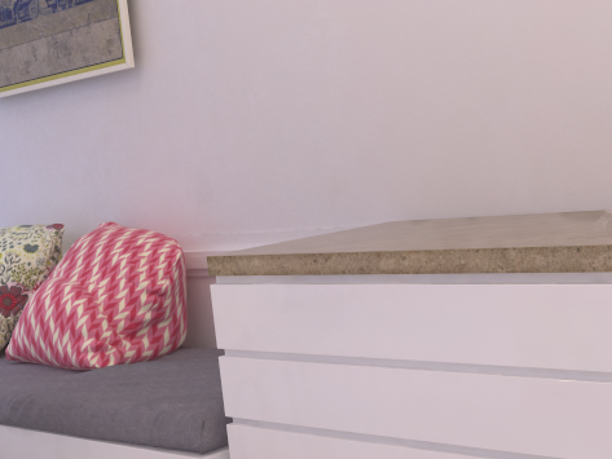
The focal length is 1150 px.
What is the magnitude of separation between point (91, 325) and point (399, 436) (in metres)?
1.37

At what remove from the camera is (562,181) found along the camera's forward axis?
2740 millimetres

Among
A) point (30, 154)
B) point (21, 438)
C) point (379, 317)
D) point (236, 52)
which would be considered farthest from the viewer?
point (30, 154)

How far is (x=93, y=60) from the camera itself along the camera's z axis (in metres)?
3.87

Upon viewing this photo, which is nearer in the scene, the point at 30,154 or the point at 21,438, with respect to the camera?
the point at 21,438

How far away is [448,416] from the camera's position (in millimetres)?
2175

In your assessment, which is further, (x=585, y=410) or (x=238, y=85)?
(x=238, y=85)

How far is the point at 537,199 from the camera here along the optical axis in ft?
9.17

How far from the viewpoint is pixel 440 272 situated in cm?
214

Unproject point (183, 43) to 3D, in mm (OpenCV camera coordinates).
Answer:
(-393, -596, 3632)

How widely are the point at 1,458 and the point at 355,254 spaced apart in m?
1.50

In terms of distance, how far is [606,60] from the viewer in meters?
2.62

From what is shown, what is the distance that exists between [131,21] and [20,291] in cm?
101

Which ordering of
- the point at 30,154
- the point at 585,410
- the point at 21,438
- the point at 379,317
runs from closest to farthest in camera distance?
the point at 585,410, the point at 379,317, the point at 21,438, the point at 30,154

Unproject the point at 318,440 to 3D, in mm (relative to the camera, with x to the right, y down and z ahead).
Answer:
(26, 439, 2425)

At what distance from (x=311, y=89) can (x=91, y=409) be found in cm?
108

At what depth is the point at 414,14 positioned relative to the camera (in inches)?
117

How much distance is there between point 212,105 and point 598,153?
1341 mm

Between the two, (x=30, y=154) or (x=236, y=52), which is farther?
(x=30, y=154)

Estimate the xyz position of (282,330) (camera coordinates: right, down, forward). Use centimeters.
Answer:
(-5, 21, 246)

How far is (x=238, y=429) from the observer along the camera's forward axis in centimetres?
260

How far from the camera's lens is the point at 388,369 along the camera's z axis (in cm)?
226

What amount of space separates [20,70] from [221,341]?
200cm
